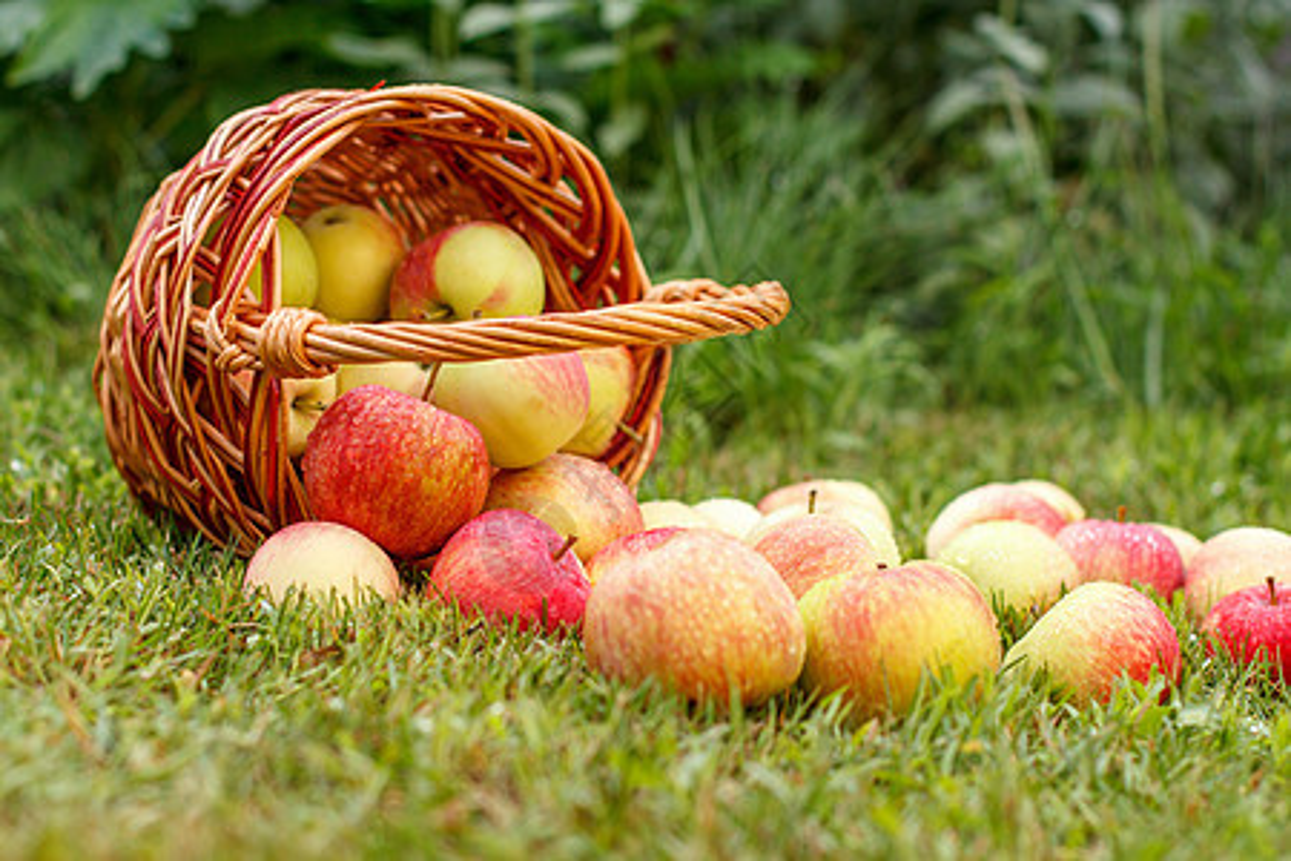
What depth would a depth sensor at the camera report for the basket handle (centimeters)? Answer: 67.5 cm
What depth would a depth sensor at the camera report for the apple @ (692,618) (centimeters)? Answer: 63.2 cm
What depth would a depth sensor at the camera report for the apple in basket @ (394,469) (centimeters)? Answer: 72.9 cm
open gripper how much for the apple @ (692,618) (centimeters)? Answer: 7.3 cm
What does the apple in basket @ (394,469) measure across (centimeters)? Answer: 7.1 cm
